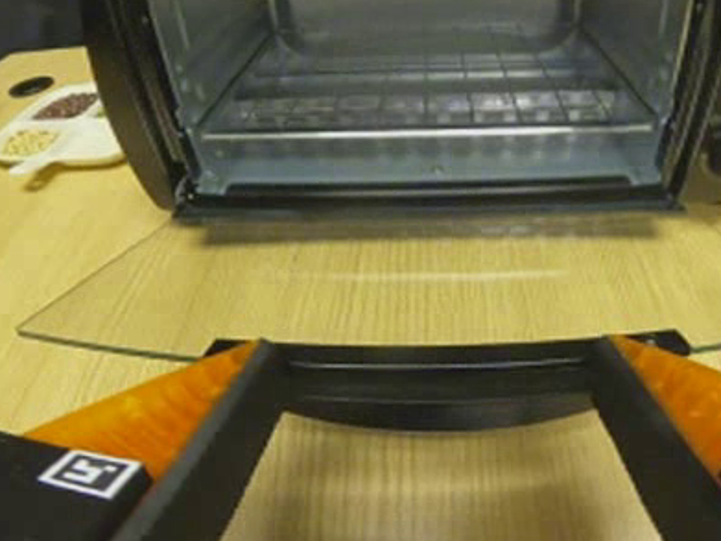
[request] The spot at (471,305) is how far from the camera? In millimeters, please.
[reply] Around 304 mm.
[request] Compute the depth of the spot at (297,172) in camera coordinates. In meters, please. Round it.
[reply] 0.36 m or so.
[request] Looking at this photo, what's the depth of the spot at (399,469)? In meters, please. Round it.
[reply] It's 0.24 m away.
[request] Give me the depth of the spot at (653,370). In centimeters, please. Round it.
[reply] That's 13 cm.
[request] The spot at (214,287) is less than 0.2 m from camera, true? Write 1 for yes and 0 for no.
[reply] 0
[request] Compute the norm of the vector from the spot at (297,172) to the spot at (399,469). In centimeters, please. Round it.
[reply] I get 21 cm.
